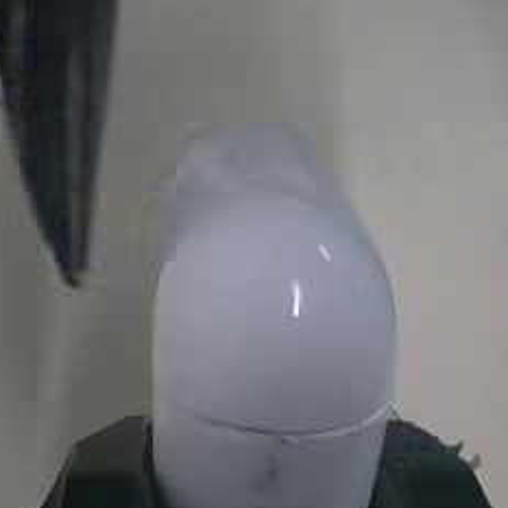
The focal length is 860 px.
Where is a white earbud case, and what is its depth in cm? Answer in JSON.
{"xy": [269, 408], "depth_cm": 6.6}
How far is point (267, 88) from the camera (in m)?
0.224
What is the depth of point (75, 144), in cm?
9.3
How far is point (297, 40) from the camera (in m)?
0.234
